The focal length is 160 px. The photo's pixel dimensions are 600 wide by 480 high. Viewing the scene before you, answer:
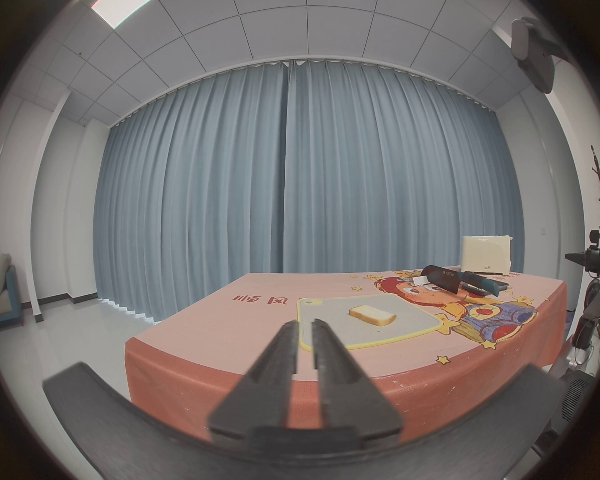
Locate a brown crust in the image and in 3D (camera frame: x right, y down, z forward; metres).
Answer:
(372, 321), at (0.129, 0.143, 0.256)

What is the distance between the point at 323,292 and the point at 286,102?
5.345ft

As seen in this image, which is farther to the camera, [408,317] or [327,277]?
[327,277]

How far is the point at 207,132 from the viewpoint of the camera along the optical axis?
127.2 centimetres

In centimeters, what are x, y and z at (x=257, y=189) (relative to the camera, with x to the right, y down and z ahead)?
(-32.5, -39.3, 122.7)

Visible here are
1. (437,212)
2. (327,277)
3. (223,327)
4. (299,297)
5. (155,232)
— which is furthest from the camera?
(155,232)

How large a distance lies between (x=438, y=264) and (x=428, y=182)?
72.7 centimetres

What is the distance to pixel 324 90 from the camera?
1.22 metres

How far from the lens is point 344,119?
3.983 feet

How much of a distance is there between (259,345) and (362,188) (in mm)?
1254

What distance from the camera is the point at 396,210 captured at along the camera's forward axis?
118.6 cm

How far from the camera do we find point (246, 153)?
4.065ft

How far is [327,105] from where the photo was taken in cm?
122.0

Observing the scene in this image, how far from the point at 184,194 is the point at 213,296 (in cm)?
131.7

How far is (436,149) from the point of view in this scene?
1.15 meters

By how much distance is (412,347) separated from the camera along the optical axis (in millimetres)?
178

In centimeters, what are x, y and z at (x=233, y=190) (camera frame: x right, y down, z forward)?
(-53.8, -40.3, 125.0)

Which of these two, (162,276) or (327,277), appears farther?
(162,276)
